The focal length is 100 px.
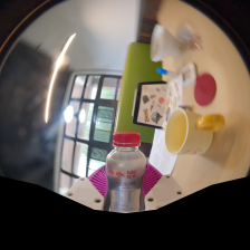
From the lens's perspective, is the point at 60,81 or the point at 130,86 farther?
the point at 60,81

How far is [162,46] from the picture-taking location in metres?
0.232

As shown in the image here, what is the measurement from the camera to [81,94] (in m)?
2.946

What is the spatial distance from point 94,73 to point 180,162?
334.1 cm

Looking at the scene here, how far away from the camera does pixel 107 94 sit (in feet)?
9.680

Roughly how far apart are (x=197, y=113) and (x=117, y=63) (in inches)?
101.48

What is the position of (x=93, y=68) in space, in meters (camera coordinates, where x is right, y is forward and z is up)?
(-1.027, 2.599, 1.768)

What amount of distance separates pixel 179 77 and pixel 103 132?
283.3cm

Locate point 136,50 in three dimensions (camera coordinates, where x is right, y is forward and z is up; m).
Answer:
(0.139, 0.958, 0.926)

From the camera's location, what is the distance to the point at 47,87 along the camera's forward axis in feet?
5.786

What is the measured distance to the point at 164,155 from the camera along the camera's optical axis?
1.177 feet

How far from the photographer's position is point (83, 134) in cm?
292.6

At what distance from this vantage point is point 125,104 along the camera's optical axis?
1.054m

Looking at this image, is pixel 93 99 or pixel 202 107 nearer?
pixel 202 107

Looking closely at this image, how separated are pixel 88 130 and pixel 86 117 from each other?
1.319 ft

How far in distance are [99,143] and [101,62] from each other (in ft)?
7.818

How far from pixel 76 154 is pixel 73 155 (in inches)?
5.50

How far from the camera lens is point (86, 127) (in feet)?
9.657

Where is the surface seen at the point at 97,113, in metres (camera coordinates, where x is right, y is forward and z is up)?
(-0.876, 2.960, 0.350)

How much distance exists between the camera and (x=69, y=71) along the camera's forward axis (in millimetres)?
2698

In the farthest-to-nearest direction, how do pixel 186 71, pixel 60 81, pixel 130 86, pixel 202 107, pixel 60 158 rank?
1. pixel 60 158
2. pixel 60 81
3. pixel 130 86
4. pixel 186 71
5. pixel 202 107

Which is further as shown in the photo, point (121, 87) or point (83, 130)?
point (83, 130)

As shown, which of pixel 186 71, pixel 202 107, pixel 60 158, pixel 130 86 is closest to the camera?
pixel 202 107
